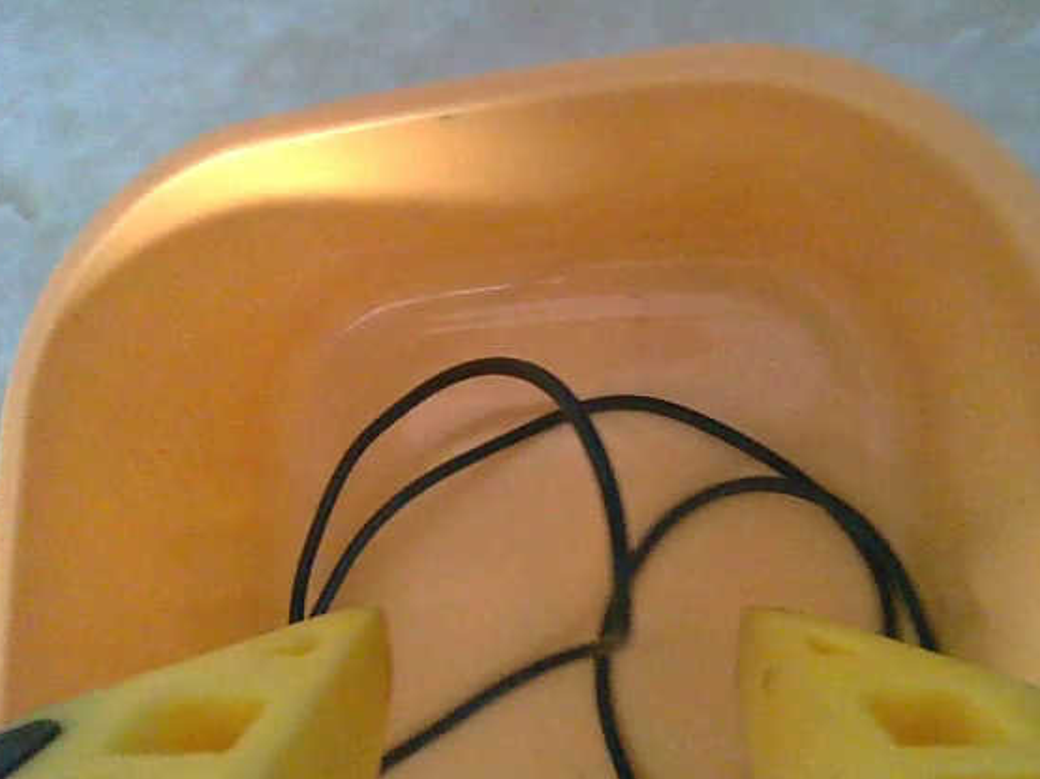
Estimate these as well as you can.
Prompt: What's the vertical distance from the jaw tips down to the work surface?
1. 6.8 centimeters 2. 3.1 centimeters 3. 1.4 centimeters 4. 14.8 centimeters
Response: 1. 6.8 centimeters

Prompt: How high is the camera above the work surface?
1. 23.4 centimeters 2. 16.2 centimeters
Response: 2. 16.2 centimeters

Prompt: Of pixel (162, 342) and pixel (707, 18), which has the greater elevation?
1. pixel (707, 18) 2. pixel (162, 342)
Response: 2. pixel (162, 342)

